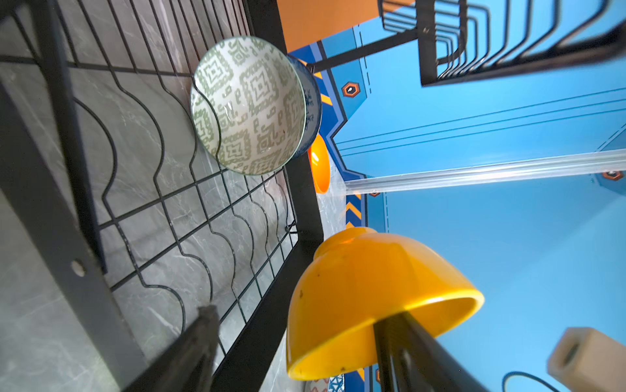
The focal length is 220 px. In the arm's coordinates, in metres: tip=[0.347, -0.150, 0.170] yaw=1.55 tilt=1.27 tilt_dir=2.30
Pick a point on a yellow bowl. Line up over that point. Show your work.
Yellow bowl: pixel (372, 275)
Going straight down, the gripper lands at: (303, 319)
Error right in the picture ≈ 0.014 m
Error up in the picture ≈ 0.016 m
Picture right, in the arm's axes = (cos(yaw), sin(yaw)) = (cos(1.55), sin(1.55)) = (0.021, 1.000)
Picture up, in the arm's axes = (-sin(yaw), cos(yaw)) = (-1.000, 0.021)
Move = error right * picture right + error up * picture up = 0.014 * (0.021, 1.000) + 0.016 * (-1.000, 0.021) = (-0.016, 0.014) m
Target = tip + move = (0.347, -0.150) + (-0.016, 0.014) = (0.331, -0.136) m
Distance to move = sqrt((-0.016)^2 + 0.014^2) = 0.021 m
Lined up before moving (within 0.02 m)? 0.021 >= 0.02, so no
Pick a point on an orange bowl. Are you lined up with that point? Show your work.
Orange bowl: pixel (318, 153)
Going straight down, the gripper lands at: (303, 319)
Error right in the picture ≈ 0.322 m
Error up in the picture ≈ 0.220 m
Picture right, in the arm's axes = (cos(yaw), sin(yaw)) = (cos(1.55), sin(1.55)) = (0.021, 1.000)
Picture up, in the arm's axes = (-sin(yaw), cos(yaw)) = (-1.000, 0.021)
Move = error right * picture right + error up * picture up = 0.322 * (0.021, 1.000) + 0.220 * (-1.000, 0.021) = (-0.213, 0.327) m
Target = tip + move = (0.347, -0.150) + (-0.213, 0.327) = (0.134, 0.177) m
Distance to move = sqrt((-0.213)^2 + 0.327^2) = 0.390 m
Lined up (within 0.02 m)? 0.390 >= 0.02, so no
